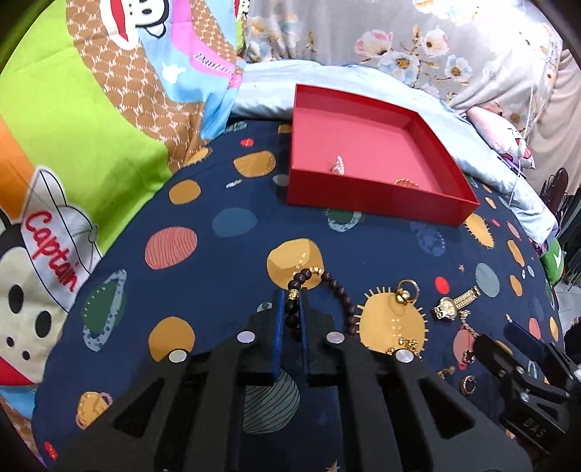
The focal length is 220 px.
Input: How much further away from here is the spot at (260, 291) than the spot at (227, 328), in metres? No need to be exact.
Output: 0.02 m
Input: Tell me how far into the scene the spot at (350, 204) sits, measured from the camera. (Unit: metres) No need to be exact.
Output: 0.22 m
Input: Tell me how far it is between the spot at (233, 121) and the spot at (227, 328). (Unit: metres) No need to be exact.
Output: 0.39 m
